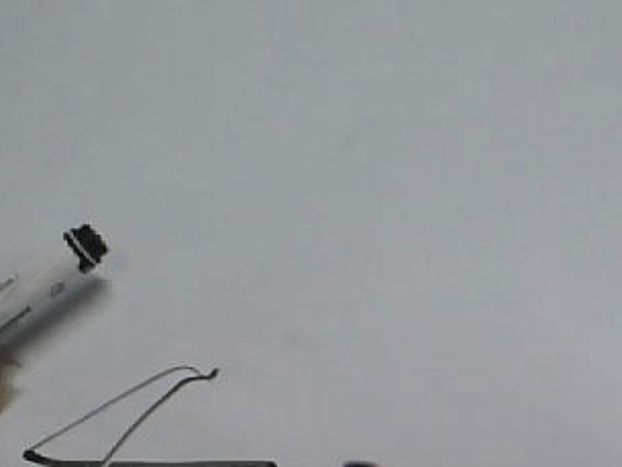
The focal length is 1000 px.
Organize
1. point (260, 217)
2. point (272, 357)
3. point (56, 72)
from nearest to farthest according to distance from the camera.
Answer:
point (272, 357) → point (260, 217) → point (56, 72)

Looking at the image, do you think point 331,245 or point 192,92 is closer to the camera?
point 331,245

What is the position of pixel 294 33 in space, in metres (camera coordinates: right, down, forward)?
(-0.006, -0.080, 0.406)

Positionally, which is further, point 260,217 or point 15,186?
point 15,186

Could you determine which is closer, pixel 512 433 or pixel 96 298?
pixel 512 433

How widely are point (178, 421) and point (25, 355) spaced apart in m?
0.07

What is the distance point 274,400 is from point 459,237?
84mm

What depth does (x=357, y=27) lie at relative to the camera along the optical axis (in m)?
0.40

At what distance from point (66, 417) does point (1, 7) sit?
0.696 ft

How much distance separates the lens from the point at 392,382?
0.32 m

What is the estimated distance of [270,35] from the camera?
410mm

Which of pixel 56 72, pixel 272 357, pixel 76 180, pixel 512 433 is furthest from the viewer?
pixel 56 72

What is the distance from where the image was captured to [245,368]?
13.25 inches

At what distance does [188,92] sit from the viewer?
40.7cm

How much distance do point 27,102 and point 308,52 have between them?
4.90 inches

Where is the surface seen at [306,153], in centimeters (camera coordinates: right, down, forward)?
(-0.1, -3.0, 37.5)

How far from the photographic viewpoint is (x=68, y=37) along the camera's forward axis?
0.44 meters

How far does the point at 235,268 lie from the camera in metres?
0.36

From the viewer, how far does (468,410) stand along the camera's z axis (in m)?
0.31

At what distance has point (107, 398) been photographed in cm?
34.6

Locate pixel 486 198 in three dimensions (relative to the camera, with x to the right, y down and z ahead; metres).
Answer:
(0.061, -0.012, 0.343)

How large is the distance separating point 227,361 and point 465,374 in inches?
3.23

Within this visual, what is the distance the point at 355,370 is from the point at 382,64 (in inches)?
4.96
